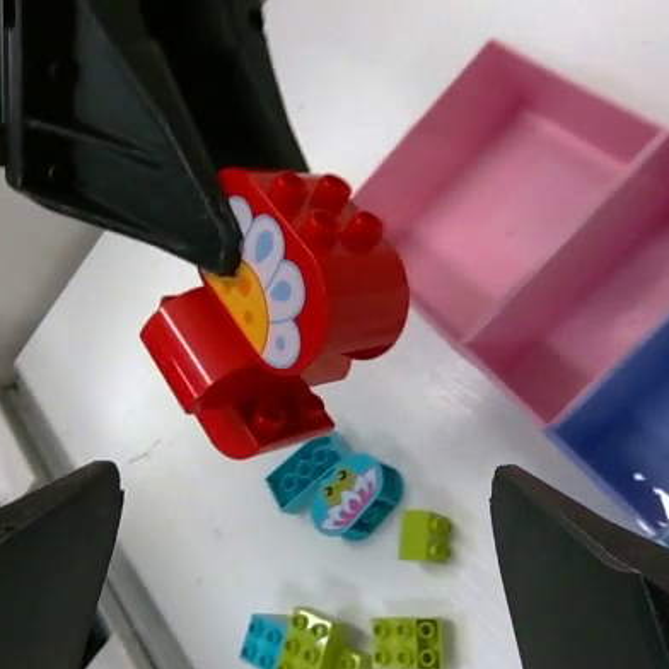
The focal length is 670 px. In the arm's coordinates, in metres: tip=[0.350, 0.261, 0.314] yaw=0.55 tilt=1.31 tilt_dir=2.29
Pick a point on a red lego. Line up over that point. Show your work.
Red lego: pixel (316, 301)
Where the gripper would land: (598, 591)
Offset right in the image ≈ 0.002 m
Offset up in the image ≈ 0.044 m
Image right, in the arm's axes = (cos(yaw), sin(yaw)) = (cos(0.55), sin(0.55)) = (0.853, 0.523)
Image up, in the arm's axes = (-sin(yaw), cos(yaw)) = (-0.523, 0.853)
Move = offset right × image right + offset up × image up = 0.002 × (0.853, 0.523) + 0.044 × (-0.523, 0.853) = (-0.021, 0.039) m
Target = tip + move = (0.350, 0.261) + (-0.021, 0.039) = (0.329, 0.300) m
Length of the move = √((-0.021)² + 0.039²) = 0.044 m
Lined up before moving (within 0.02 m)? 0.044 ≥ 0.02, so no
